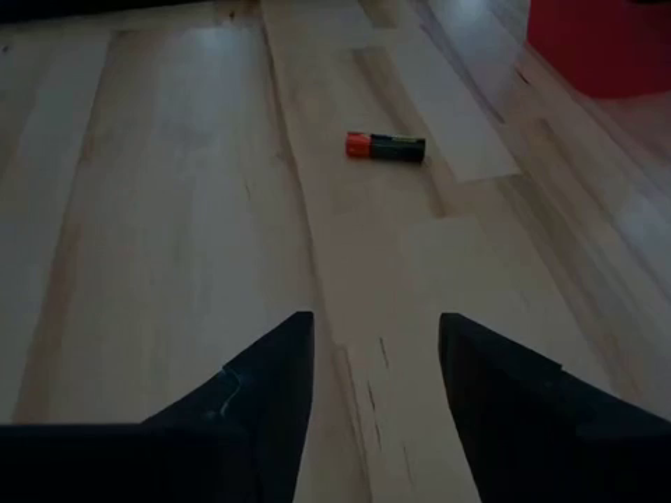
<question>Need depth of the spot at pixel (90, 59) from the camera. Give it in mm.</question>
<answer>379</answer>
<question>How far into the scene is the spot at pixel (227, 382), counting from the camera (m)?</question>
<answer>0.069</answer>
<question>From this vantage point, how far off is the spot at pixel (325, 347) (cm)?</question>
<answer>20.3</answer>
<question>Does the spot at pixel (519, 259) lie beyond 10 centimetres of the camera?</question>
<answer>Yep</answer>
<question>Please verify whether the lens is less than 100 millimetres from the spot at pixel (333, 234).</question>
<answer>Nope</answer>
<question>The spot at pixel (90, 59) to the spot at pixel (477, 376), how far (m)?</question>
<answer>0.420</answer>
